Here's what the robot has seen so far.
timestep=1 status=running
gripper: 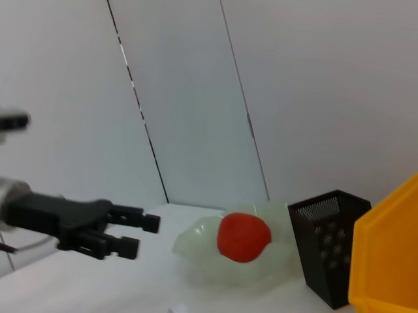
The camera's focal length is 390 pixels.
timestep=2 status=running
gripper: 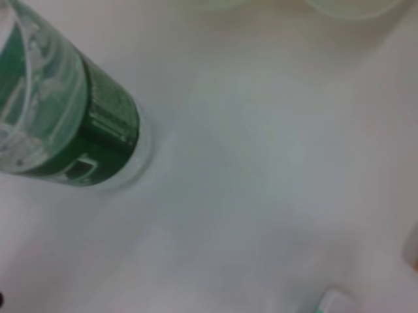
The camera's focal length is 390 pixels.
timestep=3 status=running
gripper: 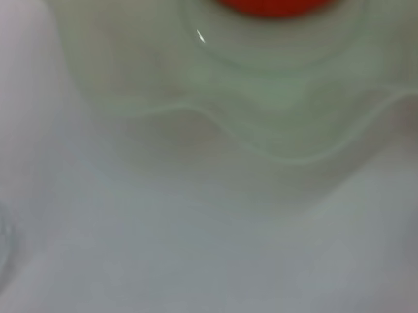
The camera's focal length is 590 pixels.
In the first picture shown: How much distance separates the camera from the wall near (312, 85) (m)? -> roughly 0.609 metres
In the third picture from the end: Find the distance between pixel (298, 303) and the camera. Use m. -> roughly 0.478 metres
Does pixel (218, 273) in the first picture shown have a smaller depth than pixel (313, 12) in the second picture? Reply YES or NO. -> NO
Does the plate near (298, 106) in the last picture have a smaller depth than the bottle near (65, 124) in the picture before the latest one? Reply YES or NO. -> NO
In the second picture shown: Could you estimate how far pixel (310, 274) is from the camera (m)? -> roughly 0.200 metres
